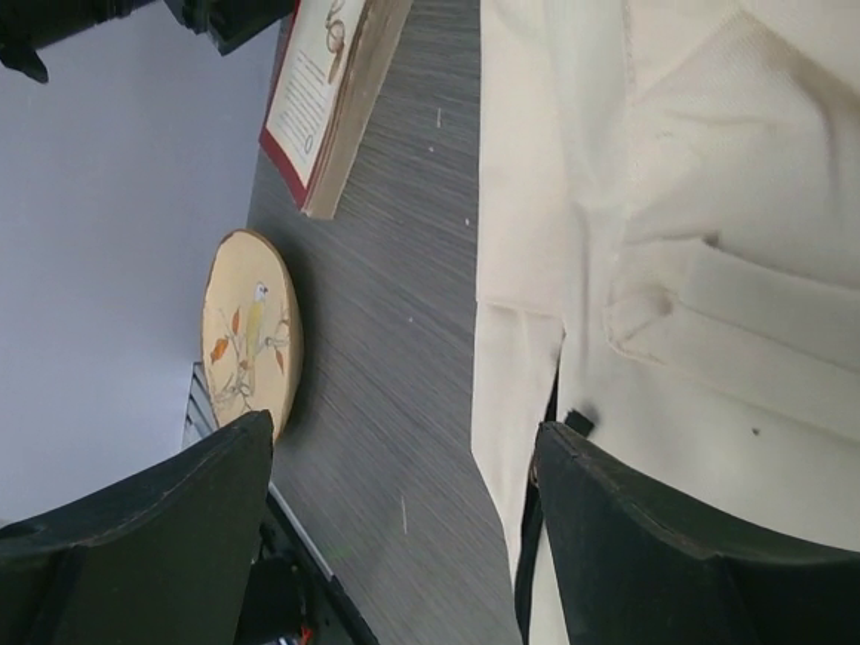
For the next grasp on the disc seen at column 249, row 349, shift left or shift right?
Left for the disc seen at column 249, row 349.

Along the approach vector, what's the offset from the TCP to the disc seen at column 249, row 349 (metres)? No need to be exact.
0.26 m or so.

